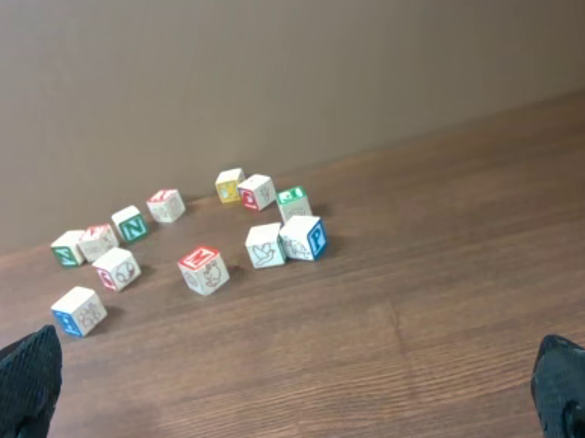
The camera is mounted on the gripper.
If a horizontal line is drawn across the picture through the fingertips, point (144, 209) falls above it.
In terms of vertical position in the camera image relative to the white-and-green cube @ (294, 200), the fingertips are further down.
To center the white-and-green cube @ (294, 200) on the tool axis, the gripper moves 0.7cm left and 15.7cm down.
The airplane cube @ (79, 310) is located 39.8cm from the end effector's fingertips.
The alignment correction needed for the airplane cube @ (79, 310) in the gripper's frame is 19.6cm left and 21.5cm down.
